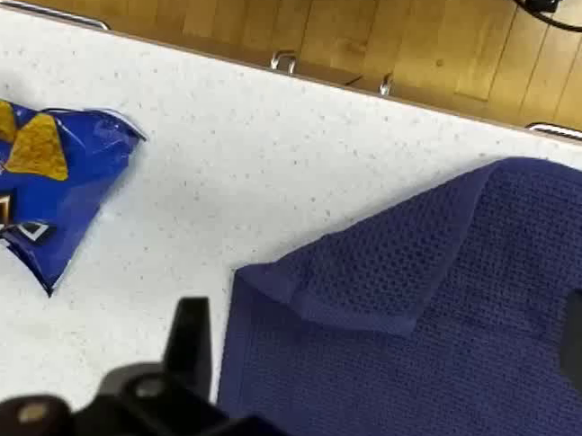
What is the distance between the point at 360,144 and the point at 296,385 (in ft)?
0.553

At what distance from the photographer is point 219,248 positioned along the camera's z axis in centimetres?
43.0

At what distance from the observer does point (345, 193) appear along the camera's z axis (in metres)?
0.407

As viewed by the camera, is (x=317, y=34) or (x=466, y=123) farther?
(x=317, y=34)

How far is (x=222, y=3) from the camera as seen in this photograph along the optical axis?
1258mm

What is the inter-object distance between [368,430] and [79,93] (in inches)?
11.56

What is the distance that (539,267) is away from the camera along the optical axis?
39.3 cm

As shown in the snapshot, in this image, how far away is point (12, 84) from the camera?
430mm

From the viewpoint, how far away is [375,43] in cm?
122.8

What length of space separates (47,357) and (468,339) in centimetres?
30.0

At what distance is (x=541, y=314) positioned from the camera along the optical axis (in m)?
0.399

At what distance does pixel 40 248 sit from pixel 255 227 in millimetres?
140

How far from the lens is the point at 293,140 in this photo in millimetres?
404

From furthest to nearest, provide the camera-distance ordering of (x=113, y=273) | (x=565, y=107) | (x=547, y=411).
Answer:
(x=565, y=107) > (x=113, y=273) > (x=547, y=411)

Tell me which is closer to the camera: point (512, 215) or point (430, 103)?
point (512, 215)

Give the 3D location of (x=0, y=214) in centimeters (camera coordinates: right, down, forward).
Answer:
(-17.4, -0.2, 38.6)

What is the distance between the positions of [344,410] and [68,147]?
0.807ft

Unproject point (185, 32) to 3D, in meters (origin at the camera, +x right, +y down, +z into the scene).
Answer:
(-0.205, -0.359, 1.284)

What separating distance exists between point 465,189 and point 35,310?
31.2 centimetres

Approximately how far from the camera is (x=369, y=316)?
1.317ft

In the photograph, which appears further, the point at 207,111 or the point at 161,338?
the point at 161,338

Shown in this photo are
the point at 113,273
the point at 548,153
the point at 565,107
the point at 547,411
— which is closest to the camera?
the point at 548,153

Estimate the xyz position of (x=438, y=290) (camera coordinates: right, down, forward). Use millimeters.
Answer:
(91, 45, 407)
